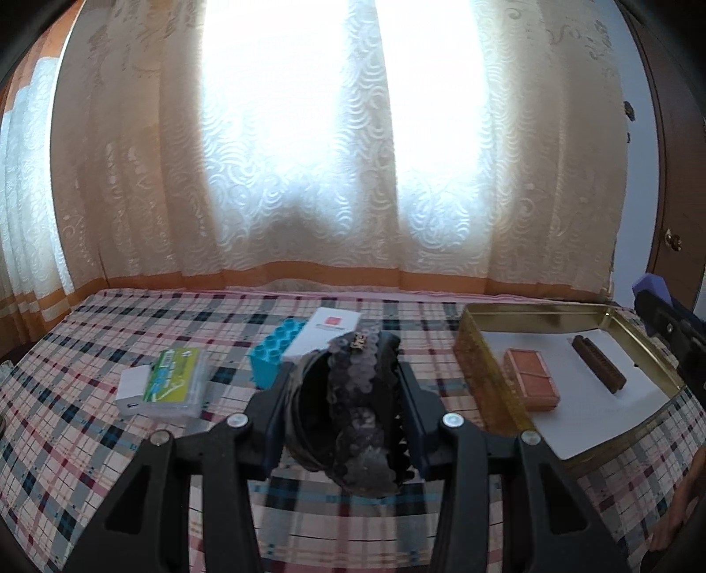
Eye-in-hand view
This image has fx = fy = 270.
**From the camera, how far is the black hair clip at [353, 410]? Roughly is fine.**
Roughly 9 cm.

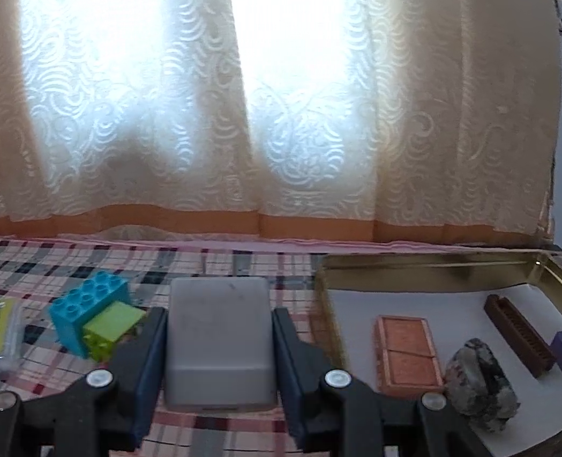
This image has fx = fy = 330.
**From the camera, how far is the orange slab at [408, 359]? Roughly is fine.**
Roughly 20 cm.

